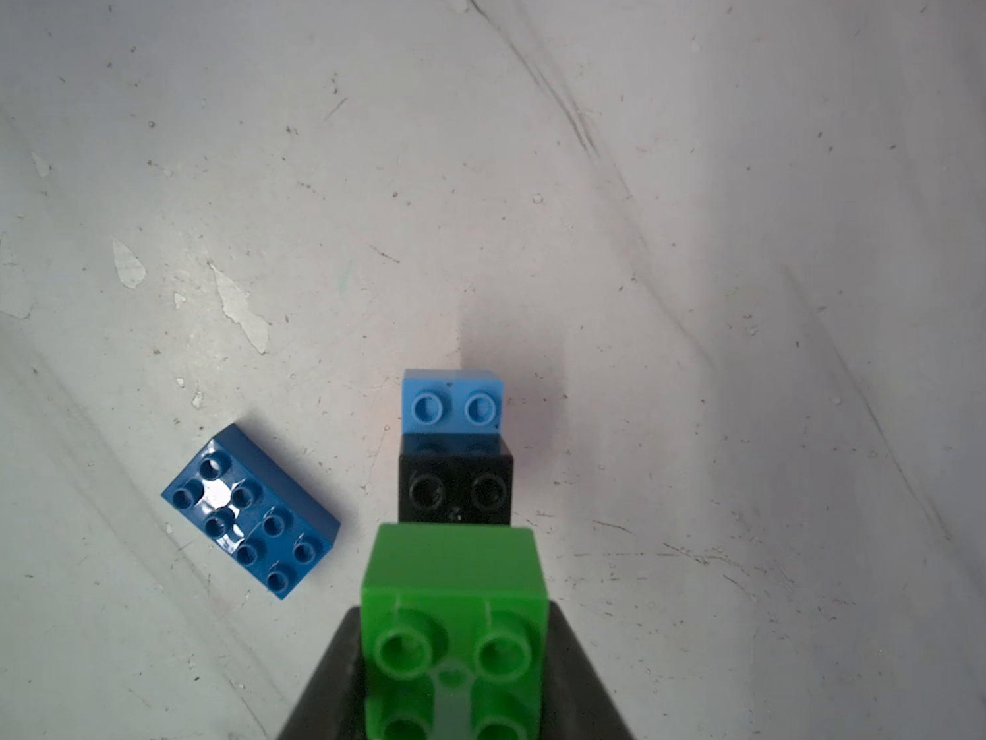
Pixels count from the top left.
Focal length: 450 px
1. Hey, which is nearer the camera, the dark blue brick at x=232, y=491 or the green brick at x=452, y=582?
green brick
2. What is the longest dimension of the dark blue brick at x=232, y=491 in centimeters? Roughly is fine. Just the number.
6
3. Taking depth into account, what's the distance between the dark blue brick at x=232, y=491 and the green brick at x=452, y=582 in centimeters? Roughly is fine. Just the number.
13
